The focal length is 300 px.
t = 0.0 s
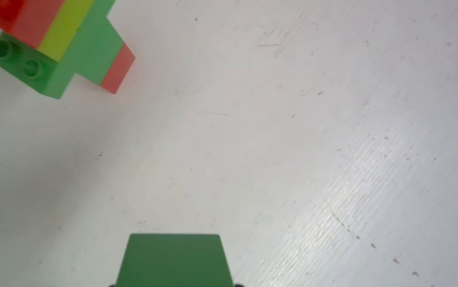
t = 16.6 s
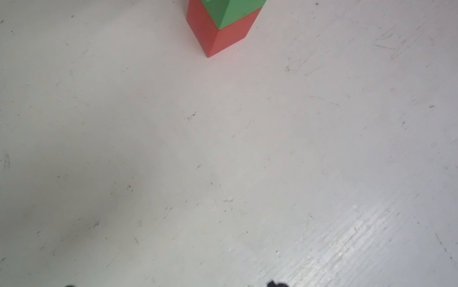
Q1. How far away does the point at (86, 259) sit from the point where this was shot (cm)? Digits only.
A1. 17.4

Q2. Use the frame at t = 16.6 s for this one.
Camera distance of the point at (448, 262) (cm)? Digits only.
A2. 22.9

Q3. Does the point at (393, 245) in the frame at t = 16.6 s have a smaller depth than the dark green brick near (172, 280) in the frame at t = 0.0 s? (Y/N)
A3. N.

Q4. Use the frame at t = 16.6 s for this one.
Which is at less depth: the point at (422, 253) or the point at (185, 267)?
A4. point at (185, 267)

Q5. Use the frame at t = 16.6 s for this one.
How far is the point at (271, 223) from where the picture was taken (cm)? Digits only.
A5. 20.4

